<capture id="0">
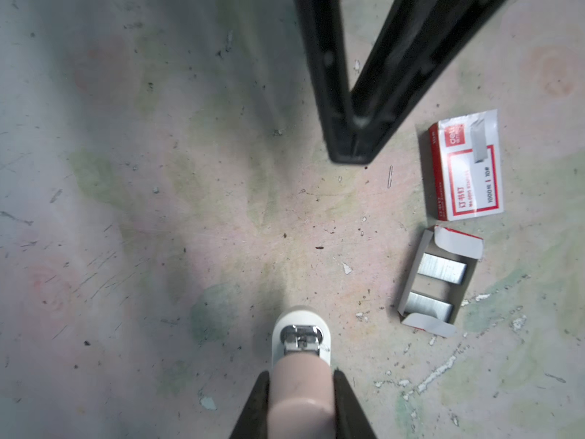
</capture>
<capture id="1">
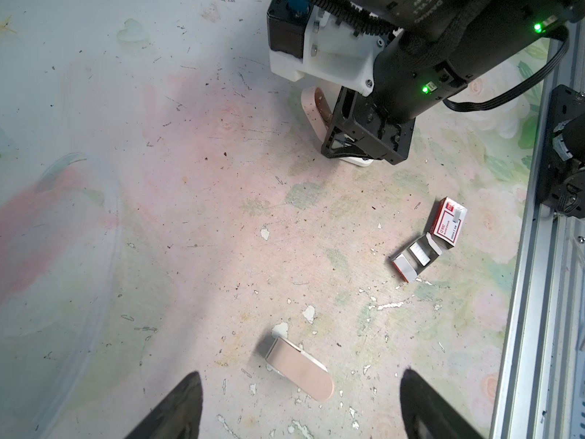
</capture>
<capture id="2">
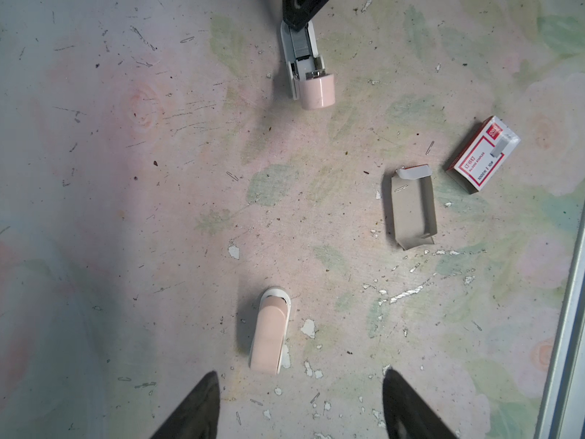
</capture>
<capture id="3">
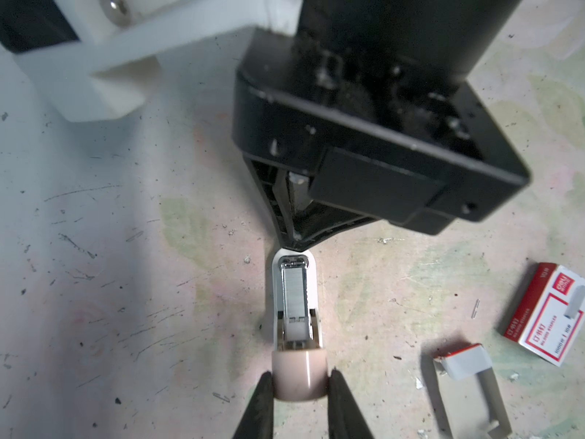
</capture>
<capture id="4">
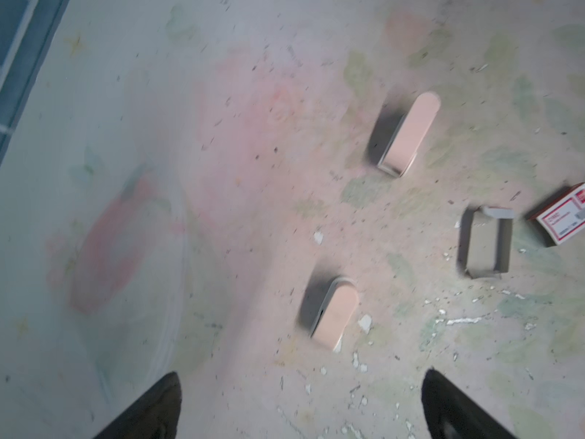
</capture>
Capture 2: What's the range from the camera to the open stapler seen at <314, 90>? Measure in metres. Roughly 0.193 meters.
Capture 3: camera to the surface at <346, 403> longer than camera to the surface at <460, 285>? no
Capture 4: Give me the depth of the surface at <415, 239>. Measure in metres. Roughly 0.245 meters from the viewpoint.
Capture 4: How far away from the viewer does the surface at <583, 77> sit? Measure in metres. Roughly 0.240 meters.
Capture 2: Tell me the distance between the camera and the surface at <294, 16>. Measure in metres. The surface at <294, 16> sits about 0.187 meters away.
